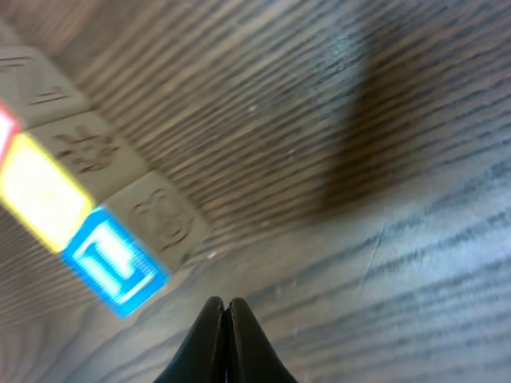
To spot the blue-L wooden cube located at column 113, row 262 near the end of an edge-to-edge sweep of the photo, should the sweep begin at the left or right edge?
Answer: right
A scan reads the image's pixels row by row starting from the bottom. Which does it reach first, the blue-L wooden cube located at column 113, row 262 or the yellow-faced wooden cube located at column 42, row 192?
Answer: the blue-L wooden cube
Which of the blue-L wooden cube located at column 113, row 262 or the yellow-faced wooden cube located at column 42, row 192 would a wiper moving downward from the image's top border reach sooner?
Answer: the yellow-faced wooden cube
